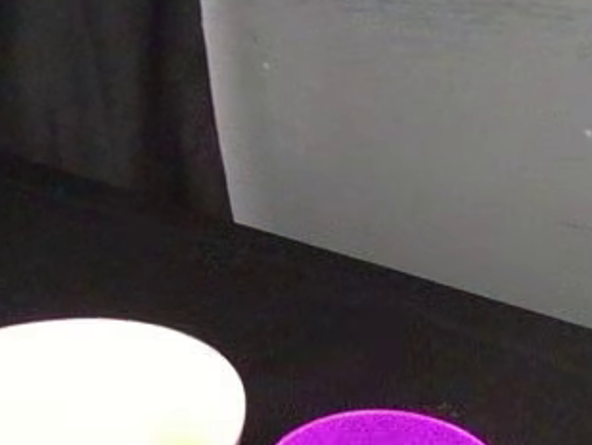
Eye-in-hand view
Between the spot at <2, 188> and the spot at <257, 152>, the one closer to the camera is the spot at <2, 188>.
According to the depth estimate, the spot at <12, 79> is 90.3 cm from the camera.
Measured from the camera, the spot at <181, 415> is 27.1 cm away.
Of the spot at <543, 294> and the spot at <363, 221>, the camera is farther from the spot at <363, 221>.
